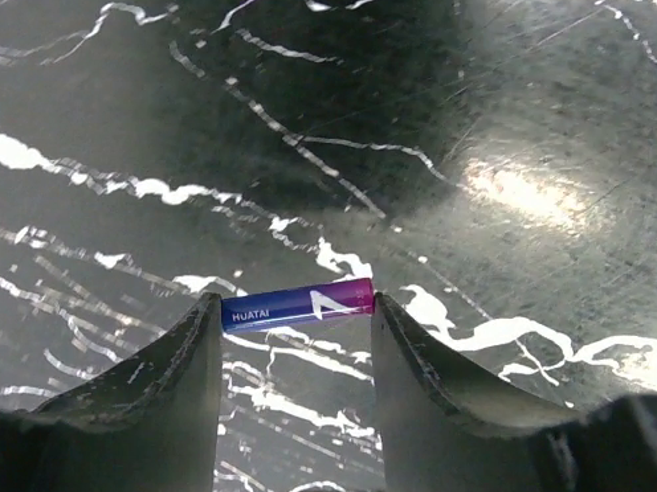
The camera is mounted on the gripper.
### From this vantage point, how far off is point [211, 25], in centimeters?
From the lens, point [211, 25] is about 14.0 cm away.

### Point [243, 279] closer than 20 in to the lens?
Yes.

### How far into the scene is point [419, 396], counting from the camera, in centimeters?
The camera is separated from point [419, 396] by 8.9 cm.

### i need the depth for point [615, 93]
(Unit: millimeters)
Point [615, 93] lies at roughly 136 mm from the camera.

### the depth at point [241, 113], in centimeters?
Point [241, 113] appears at a camera distance of 15.4 cm.

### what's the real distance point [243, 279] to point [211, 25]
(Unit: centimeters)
The direct distance between point [243, 279] and point [211, 25] works out to 8.9 cm.

